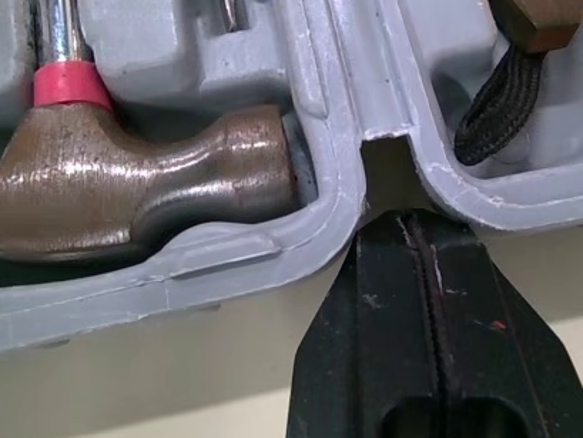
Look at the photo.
Q1. what depth is the surface at [301, 26] at
A1. About 3.7 inches.

Q2. How much distance lies between the surface at [580, 134] and the surface at [261, 143], point to point?
A2. About 2.1 inches.

Q3. Guess how far the surface at [329, 157] is from the lens.
A3. About 3.4 inches.

Q4. Work out how far the surface at [493, 23] is from the surface at [215, 181].
A4. About 2.1 inches.

Q5. In three-dimensional space, how far apart are the surface at [329, 157] and the surface at [307, 26]?
A5. About 1.0 inches.

Q6. How far away does the surface at [493, 23] sit from the point where this was shot?
A6. About 3.5 inches.

Q7. From the camera, how far is the surface at [261, 143]?
A7. About 3.5 inches.

